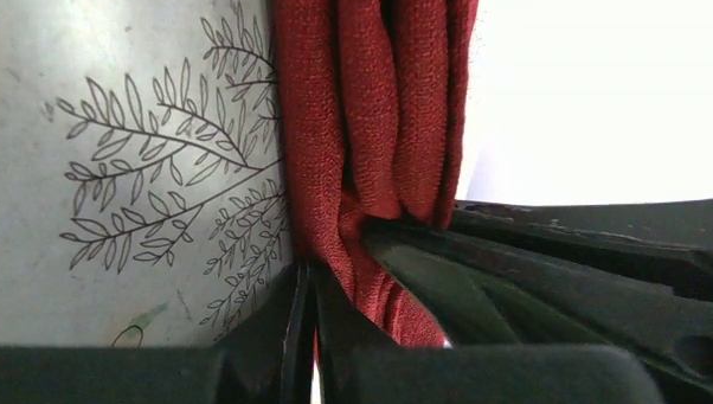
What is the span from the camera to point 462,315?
0.401ft

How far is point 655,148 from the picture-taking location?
1.978 ft

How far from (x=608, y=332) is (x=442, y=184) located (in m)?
0.05

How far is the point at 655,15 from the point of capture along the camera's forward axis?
55.8cm

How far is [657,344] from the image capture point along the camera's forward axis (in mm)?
94

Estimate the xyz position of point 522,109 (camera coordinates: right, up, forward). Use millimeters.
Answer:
(201, 112, 637)

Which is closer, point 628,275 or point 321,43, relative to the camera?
point 321,43

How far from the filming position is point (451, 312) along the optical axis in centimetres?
12.4

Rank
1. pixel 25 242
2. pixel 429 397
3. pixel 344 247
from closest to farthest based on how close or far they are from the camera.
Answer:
1. pixel 429 397
2. pixel 25 242
3. pixel 344 247

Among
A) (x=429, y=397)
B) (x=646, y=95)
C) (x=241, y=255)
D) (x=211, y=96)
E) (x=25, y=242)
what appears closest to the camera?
(x=429, y=397)

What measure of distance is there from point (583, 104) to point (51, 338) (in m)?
0.64

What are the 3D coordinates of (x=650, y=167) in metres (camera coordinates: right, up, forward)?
(0.338, 0.039, 0.612)

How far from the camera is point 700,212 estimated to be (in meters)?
0.11

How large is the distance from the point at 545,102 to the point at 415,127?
22.40 inches

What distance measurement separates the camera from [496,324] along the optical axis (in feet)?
0.38

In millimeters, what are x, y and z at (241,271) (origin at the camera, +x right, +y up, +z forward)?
(-27, -16, 117)

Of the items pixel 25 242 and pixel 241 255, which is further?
pixel 241 255

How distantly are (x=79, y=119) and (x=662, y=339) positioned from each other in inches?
4.00

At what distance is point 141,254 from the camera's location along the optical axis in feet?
0.26

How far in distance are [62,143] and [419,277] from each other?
88mm

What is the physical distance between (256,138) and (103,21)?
46mm

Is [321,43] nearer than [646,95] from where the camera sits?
Yes

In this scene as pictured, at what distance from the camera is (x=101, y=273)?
72mm
